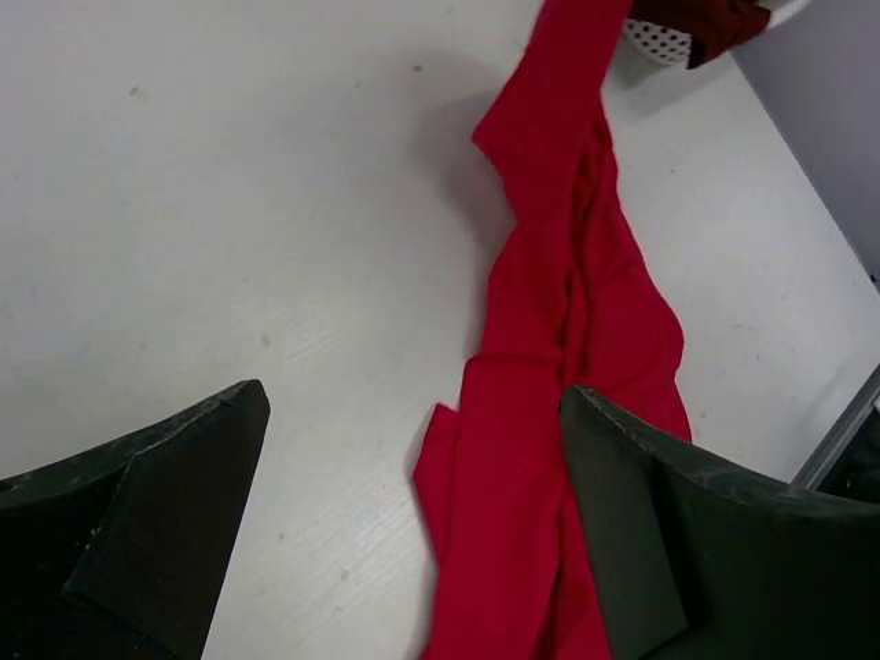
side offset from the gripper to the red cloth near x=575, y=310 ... Right by 0.117 m.
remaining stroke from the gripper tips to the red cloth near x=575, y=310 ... 0.201 m.
